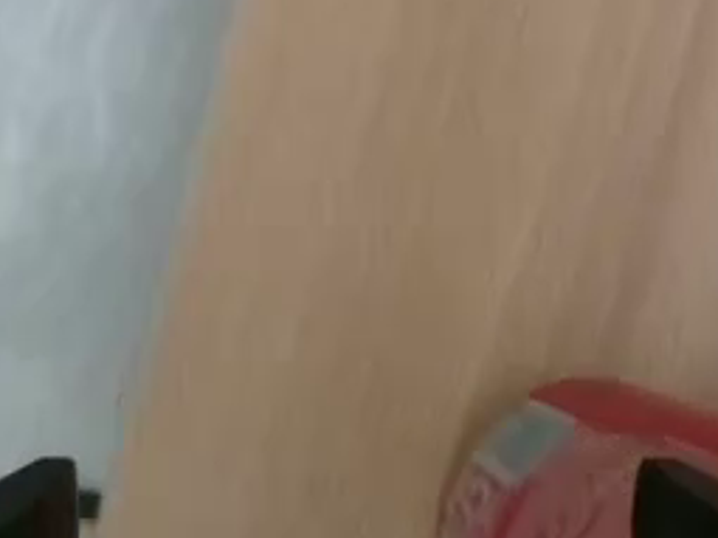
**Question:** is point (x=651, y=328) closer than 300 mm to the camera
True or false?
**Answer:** True.

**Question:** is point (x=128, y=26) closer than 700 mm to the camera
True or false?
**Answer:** True.

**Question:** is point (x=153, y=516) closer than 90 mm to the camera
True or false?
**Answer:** False.

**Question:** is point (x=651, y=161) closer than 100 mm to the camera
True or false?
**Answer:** False.

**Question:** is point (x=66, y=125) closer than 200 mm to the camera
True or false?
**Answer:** False.

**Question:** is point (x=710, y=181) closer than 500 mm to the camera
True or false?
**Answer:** True.

